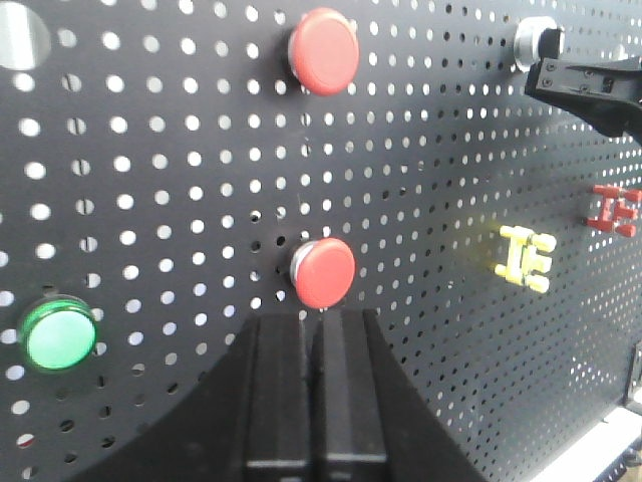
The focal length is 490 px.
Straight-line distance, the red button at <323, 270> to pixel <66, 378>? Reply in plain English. The distance of the red button at <323, 270> from pixel <66, 378> is about 128 millimeters.
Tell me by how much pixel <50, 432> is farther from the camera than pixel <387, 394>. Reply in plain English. Relative to the camera, pixel <50, 432> is deeper than pixel <387, 394> by 132 millimeters.
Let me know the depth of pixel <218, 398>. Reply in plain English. The depth at pixel <218, 398> is 79 millimeters.
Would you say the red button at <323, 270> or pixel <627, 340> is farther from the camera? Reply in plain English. Between the red button at <323, 270> and pixel <627, 340>, the more distant from the lens is pixel <627, 340>.
